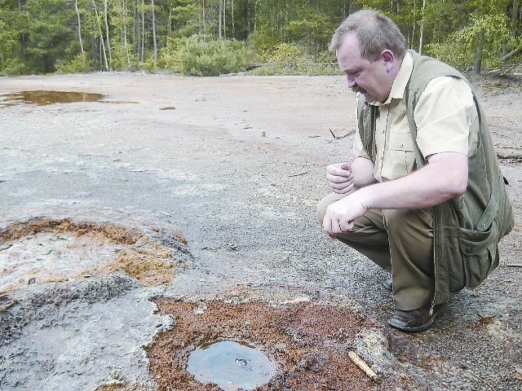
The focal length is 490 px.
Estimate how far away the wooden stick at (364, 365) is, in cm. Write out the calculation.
Edge pixels: (348, 352), (378, 380)
Physical size ≈ 15.9 cm
Size in pixels = √((378 − 348)² + (380 − 352)²) = 41 px
Depth = focal length × physical size / size in pixels = 490 × 15.9 / 41 = 190.0 cm
